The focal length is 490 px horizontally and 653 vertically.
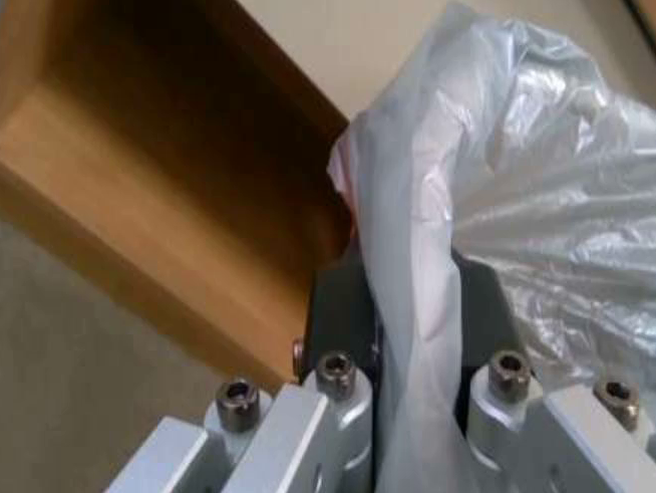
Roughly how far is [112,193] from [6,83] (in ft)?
0.33

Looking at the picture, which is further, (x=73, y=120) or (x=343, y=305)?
(x=73, y=120)

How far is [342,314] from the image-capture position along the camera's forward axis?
11.3 cm

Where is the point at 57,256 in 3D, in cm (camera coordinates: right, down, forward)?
(-23.2, 0.6, 42.8)

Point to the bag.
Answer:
[572, 216]

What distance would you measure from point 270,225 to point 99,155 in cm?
17.5

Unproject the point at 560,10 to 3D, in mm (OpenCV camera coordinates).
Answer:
(120, -92, 246)

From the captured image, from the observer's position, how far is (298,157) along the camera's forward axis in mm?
610

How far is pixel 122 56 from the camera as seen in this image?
1.572 feet

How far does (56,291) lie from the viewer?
0.42m

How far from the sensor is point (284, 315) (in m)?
0.50

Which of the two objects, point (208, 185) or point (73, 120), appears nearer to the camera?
point (73, 120)

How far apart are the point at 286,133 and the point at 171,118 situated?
0.16m

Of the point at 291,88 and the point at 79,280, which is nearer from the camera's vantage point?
the point at 79,280

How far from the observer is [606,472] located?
0.223 ft

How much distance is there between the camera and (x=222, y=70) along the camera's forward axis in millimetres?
571

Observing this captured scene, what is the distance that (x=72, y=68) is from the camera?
0.43 meters

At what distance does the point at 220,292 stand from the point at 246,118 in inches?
7.16
